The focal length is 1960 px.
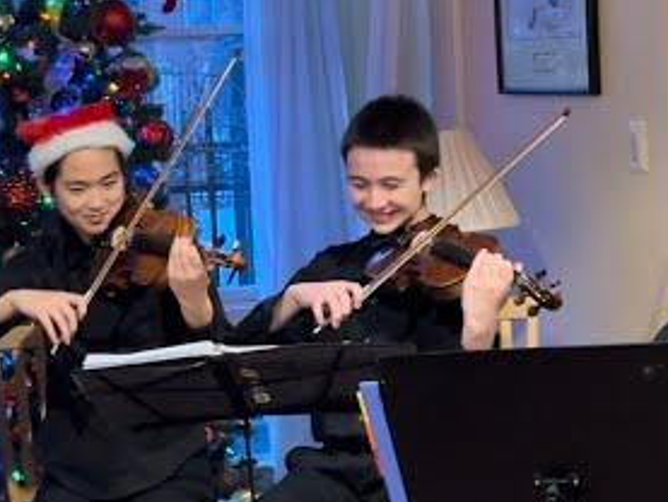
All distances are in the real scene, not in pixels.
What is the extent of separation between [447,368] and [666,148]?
1.69 meters

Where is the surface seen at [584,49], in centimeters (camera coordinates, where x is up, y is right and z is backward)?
(41, 50, -400)

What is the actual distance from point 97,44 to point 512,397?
2.26 m

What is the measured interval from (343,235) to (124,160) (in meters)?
1.78

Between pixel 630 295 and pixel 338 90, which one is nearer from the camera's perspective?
pixel 630 295

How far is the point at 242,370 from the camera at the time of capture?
2573mm

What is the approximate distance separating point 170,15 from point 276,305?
200 centimetres

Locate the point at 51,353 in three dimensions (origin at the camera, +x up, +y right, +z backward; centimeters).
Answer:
(-17, -46, -319)

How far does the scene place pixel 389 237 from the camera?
3.11 metres

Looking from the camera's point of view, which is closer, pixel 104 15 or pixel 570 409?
pixel 570 409

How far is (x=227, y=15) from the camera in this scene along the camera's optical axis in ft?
16.3

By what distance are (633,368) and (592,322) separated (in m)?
2.00

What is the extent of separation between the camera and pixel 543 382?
2117 mm

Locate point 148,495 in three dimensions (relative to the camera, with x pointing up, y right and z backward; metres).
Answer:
(-0.38, -0.29, -3.07)

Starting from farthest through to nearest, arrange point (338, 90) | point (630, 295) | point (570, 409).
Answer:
point (338, 90) → point (630, 295) → point (570, 409)

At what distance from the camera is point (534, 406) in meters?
2.13

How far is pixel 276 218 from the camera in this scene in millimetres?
4952

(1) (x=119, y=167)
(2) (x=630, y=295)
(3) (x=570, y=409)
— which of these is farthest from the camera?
(2) (x=630, y=295)

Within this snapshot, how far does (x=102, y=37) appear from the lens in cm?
417

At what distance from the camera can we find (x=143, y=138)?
4.21 meters

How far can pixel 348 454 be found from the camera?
3085 millimetres

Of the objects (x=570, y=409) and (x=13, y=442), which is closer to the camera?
(x=570, y=409)

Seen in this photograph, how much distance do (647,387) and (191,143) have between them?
300cm
